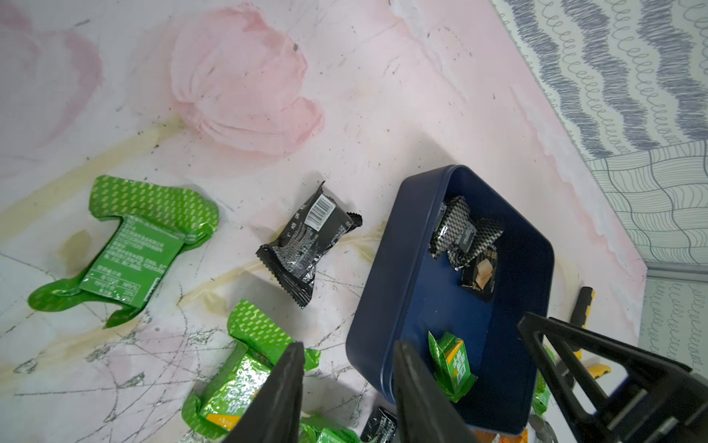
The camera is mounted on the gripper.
**Question:** Wiping the photo from its right edge toward its left edge, which gets reached sooner, the green cookie packet near (212, 416) or the black packet near (320, 222)?
**Answer:** The black packet

**Question:** Suppose the black packet near (320, 222) and the green cookie packet near (212, 416) swapped positions. From the camera's view, which side of the green cookie packet near (212, 416) would the black packet near (320, 222) sit on, right or left?
**Answer:** Left

